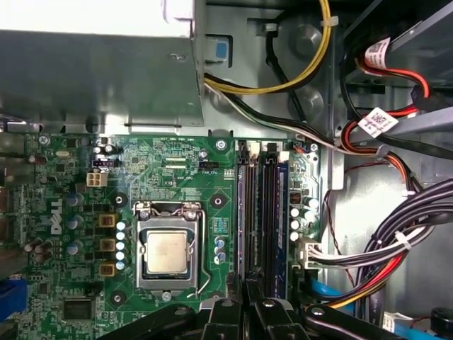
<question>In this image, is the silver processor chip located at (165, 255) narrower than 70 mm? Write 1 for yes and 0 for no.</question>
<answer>1</answer>
